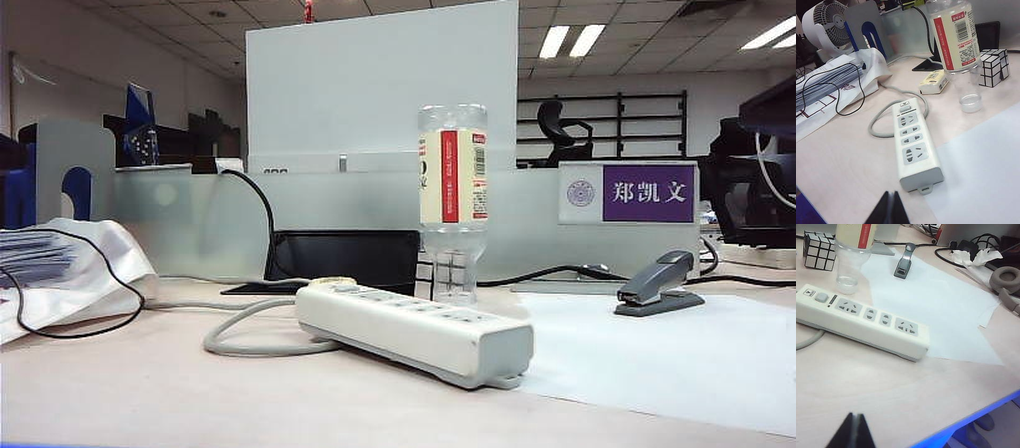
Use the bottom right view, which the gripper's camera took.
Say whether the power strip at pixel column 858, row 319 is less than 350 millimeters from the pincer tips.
yes
